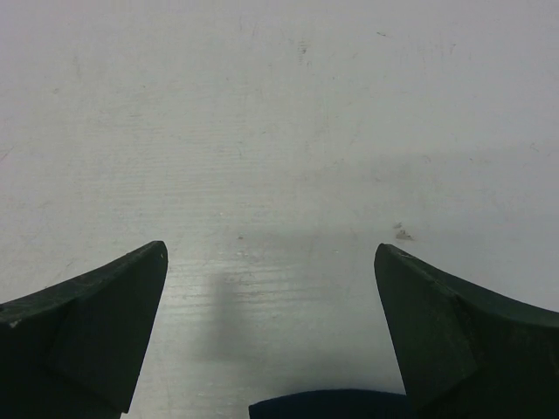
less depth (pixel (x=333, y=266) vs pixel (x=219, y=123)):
pixel (x=333, y=266)
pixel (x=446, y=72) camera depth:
21 cm
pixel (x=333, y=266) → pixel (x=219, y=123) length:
11 cm
